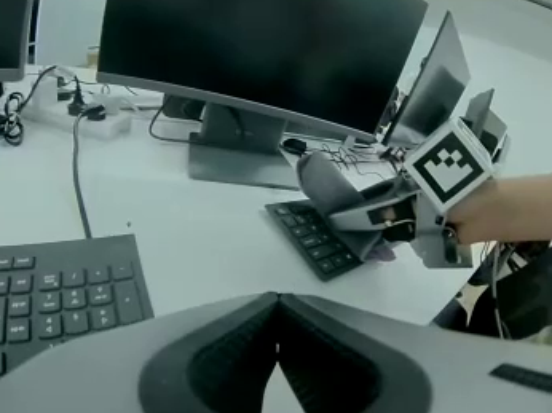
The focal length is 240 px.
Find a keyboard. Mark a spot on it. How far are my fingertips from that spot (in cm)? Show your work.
Where the fingertips would meet: pixel (289, 289), depth: about 11.0 cm
Keyboard: pixel (303, 224), depth: about 31.8 cm
Forward = object depth - fingertip depth = 31.8 - 11.0 = 20.8 cm
Right of the fingertips: about 3.3 cm
Down from the fingertips: about 0.7 cm
Total distance = sqrt(forward^2 + right^2 + down^2) = sqrt(20.8^2 + 3.3^2 + 0.7^2) = 21.1 cm
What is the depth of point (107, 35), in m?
0.275
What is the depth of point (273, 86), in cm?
39.4
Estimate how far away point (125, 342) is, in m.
0.056
